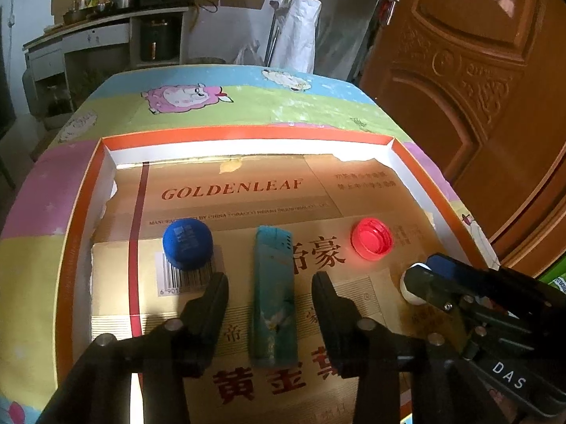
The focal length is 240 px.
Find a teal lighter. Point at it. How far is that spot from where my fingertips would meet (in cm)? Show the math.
Where the fingertips would meet: at (271, 278), depth: about 13.1 cm
Teal lighter: at (275, 295), depth: about 12.2 cm
Forward = object depth - fingertip depth = 12.2 - 13.1 = -0.9 cm
Right of the fingertips: about 0.2 cm
Down from the fingertips: about 0.7 cm
Total distance = sqrt(forward^2 + right^2 + down^2) = sqrt((-0.9)^2 + 0.2^2 + 0.7^2) = 1.2 cm
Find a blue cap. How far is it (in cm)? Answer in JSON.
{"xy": [187, 242], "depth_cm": 12.7}
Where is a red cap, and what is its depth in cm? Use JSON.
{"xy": [371, 242], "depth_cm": 16.5}
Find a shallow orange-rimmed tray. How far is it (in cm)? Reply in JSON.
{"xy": [77, 224], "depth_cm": 11.4}
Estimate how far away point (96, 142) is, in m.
0.203
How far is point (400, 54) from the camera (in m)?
0.634
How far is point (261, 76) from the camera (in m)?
0.386
